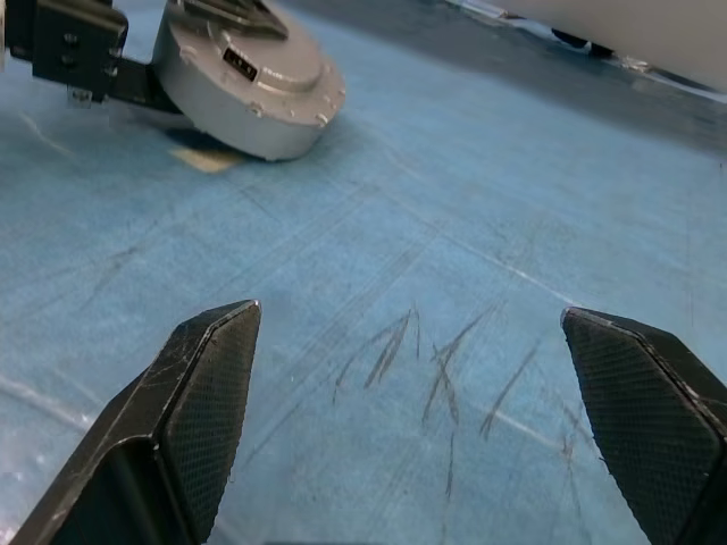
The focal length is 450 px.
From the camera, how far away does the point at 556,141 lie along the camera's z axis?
0.323 m

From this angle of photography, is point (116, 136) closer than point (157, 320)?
No

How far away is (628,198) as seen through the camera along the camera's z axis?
273 mm

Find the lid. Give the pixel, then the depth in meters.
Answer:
[256,63], 0.198 meters

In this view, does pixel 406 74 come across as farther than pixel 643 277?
Yes

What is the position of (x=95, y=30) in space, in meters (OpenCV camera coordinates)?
(-0.099, -0.094, 0.168)

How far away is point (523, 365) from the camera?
0.519 feet

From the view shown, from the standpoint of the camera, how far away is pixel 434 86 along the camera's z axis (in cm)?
36.7

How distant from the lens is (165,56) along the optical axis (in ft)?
0.641

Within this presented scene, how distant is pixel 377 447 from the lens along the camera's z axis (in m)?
0.126

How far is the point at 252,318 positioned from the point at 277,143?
0.464 ft

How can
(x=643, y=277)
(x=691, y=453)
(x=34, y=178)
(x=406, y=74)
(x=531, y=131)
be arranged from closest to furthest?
1. (x=691, y=453)
2. (x=34, y=178)
3. (x=643, y=277)
4. (x=531, y=131)
5. (x=406, y=74)

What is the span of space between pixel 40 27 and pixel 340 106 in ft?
0.423

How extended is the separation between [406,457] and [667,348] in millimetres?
75

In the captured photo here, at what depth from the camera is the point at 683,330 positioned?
0.187 m

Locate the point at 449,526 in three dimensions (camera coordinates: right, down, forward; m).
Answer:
(0.023, 0.064, 0.114)

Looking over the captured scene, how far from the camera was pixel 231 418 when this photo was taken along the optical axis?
82 millimetres

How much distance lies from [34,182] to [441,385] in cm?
18.2
